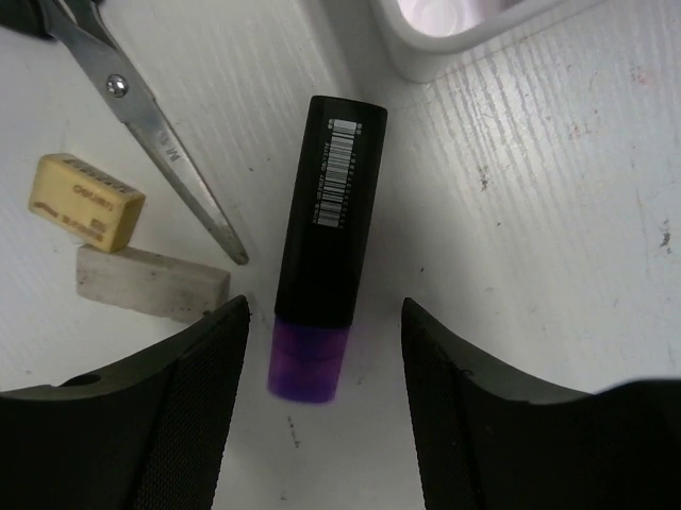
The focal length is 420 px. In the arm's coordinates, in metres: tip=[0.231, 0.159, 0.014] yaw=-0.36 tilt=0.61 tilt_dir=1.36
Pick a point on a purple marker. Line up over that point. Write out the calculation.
Purple marker: at (325, 239)
Spot straight below the gripper: (323, 307)
Error right in the picture ≈ 0.002 m
Error up in the picture ≈ 0.028 m
Picture right, in the arm's axes = (cos(yaw), sin(yaw)) = (cos(-0.36), sin(-0.36)) = (0.936, -0.352)
Picture up, in the arm's axes = (-sin(yaw), cos(yaw)) = (0.352, 0.936)
Move = error right × picture right + error up × picture up = 0.002 × (0.936, -0.352) + 0.028 × (0.352, 0.936) = (0.012, 0.026) m
Goal = tip + move = (0.231, 0.159) + (0.012, 0.026) = (0.243, 0.185) m
Length of the move = √(0.012² + 0.026²) = 0.029 m
Lined up already (within 0.02 m)? 0.029 ≥ 0.02, so no
